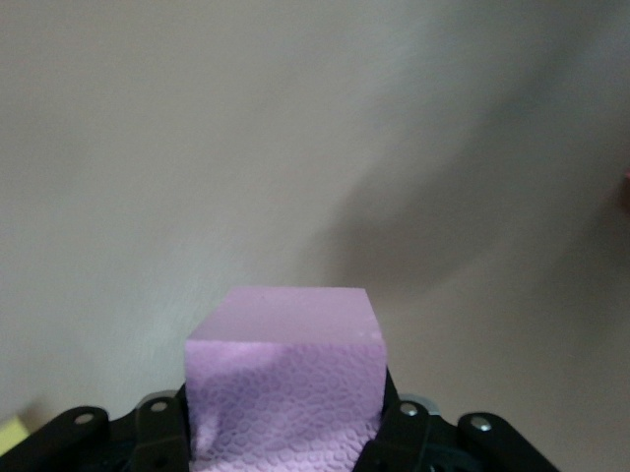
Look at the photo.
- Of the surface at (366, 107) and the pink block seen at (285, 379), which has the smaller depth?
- The pink block seen at (285, 379), I think.
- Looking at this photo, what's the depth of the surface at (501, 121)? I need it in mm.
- Around 247 millimetres.
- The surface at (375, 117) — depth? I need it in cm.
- Its depth is about 25.1 centimetres.
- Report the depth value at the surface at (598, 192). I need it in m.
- It's 0.247 metres away.
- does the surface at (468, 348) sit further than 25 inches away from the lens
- No
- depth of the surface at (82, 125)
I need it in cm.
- Approximately 26.5 centimetres.
